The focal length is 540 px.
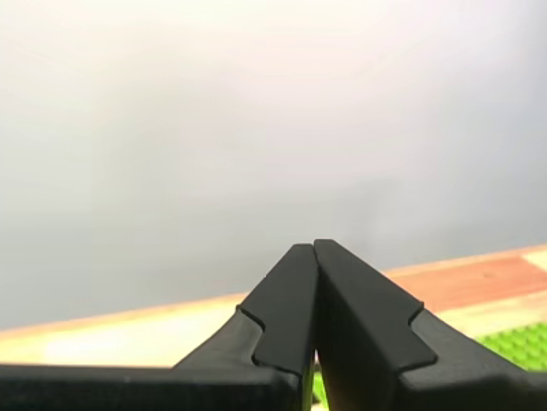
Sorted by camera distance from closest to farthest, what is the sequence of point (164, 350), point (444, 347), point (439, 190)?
point (444, 347) → point (164, 350) → point (439, 190)

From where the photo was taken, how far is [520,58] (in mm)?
1233

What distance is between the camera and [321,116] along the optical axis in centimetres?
109.6

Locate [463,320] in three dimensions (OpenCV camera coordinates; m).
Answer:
(0.182, 0.109, 0.527)

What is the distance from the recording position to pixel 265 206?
3.679 ft

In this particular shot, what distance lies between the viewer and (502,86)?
1.242 meters

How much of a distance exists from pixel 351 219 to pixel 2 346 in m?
0.862

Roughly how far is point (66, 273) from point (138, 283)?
14.0 centimetres

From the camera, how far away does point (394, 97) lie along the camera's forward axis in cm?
114.5

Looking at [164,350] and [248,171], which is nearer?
[164,350]

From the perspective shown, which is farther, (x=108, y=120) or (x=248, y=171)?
(x=248, y=171)

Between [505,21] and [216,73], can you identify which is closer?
[216,73]

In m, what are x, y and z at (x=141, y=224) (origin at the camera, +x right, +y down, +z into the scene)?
(-0.254, 0.036, 1.030)

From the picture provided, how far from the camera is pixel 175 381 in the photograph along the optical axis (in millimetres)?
35

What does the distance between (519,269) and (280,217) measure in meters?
0.577

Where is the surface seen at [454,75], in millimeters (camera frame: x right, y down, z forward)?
(403, -289, 1182)

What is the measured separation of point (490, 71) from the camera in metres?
1.214

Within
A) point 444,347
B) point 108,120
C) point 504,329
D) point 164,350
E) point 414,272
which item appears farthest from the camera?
point 108,120

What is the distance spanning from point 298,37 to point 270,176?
0.282m

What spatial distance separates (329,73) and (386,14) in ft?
0.556

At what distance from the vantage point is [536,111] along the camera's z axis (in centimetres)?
130.3

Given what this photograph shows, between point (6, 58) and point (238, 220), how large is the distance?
0.521m

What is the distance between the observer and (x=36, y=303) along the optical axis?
1002 millimetres
